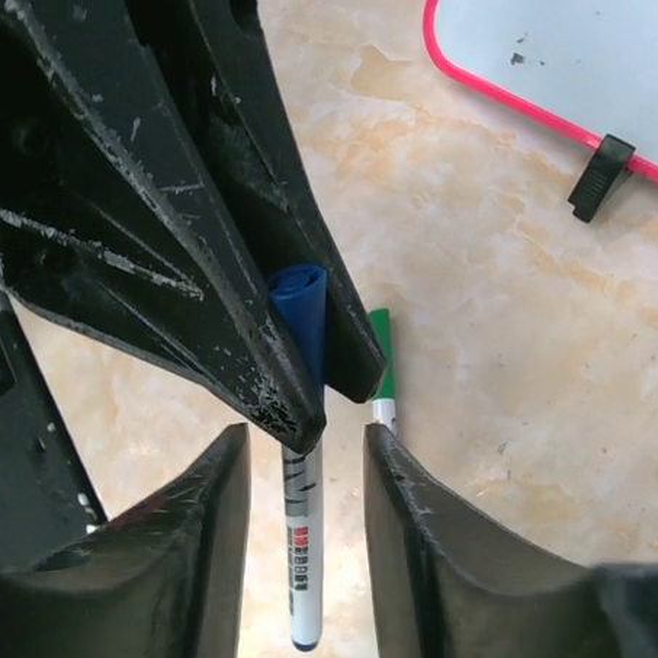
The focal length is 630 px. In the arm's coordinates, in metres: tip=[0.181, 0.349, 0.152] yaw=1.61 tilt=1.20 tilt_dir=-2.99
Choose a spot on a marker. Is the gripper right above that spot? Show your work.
Marker: pixel (297, 285)
Spot straight below the gripper: (309, 438)
Error right in the image ≈ 0.009 m
Error up in the image ≈ 0.023 m
Image right, in the arm's axes = (cos(yaw), sin(yaw)) = (cos(1.61), sin(1.61)) = (-0.039, 0.999)
Image up, in the arm's axes = (-sin(yaw), cos(yaw)) = (-0.999, -0.039)
Move = error right × image right + error up × image up = 0.009 × (-0.039, 0.999) + 0.023 × (-0.999, -0.039) = (-0.023, 0.008) m
New position = tip + move = (0.181, 0.349) + (-0.023, 0.008) = (0.158, 0.357) m
Length of the move = √((-0.023)² + 0.008²) = 0.024 m
Lined up (within 0.02 m)? 0.024 ≥ 0.02, so no
